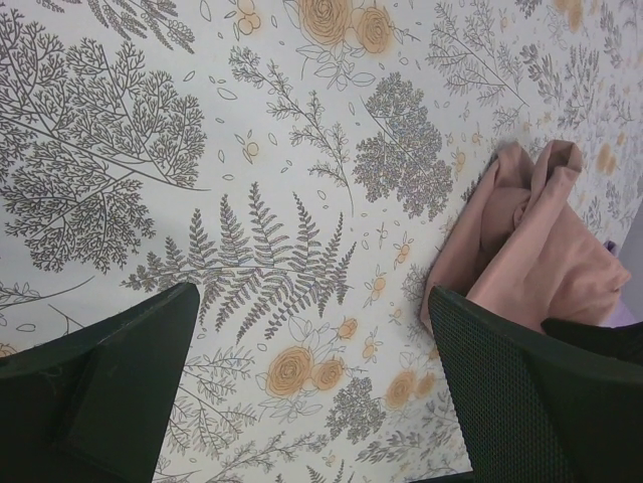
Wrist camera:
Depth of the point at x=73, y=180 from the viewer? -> 0.174 m
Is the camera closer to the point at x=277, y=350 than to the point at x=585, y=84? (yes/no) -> yes
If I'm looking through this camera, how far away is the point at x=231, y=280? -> 0.236 m
